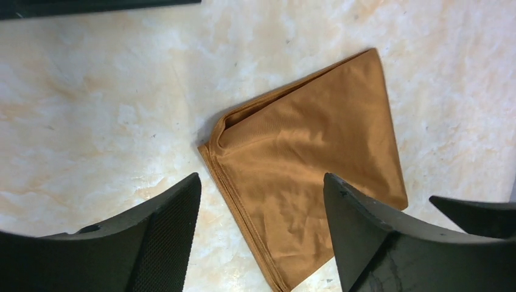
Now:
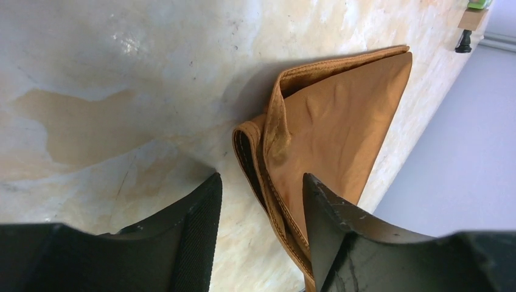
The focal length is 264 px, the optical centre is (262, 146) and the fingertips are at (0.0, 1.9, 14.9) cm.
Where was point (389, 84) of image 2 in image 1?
[364, 80]
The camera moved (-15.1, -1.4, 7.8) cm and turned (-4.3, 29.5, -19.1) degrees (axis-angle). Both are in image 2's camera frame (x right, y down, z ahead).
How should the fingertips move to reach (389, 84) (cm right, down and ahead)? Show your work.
Match in image 1: (364, 80)
Lens distortion: small
With the camera's turn undone = (364, 80) rotated by (4.3, -29.5, 19.1) degrees = (244, 78)
Parallax in x = 244 - 389 = -145 px
Pixels from centre = 244 - 262 = -18 px
Depth = (focal length * move right - pixels from centre * move ahead) / parallax = (264 * (-15.1) - (-18) * 7.8) / (-145) = (-3986.4 - (-140.4)) / (-145) = -3846 / (-145) = 26.5 cm
Right of the camera = (x - centre x) * depth / focal length = (389 - 262) * 26.5 / 264 = 12.7 cm
Down from the camera = (y - centre y) * depth / focal length = (84 - 146) * 26.5 / 264 = -6.2 cm
From the fingertips = (right, down, depth) - fingertips = (12.7, -6.2, 26.5) - (0.0, 1.9, 14.9) = (12.7, -8.1, 11.6) cm
Between the fingers? no
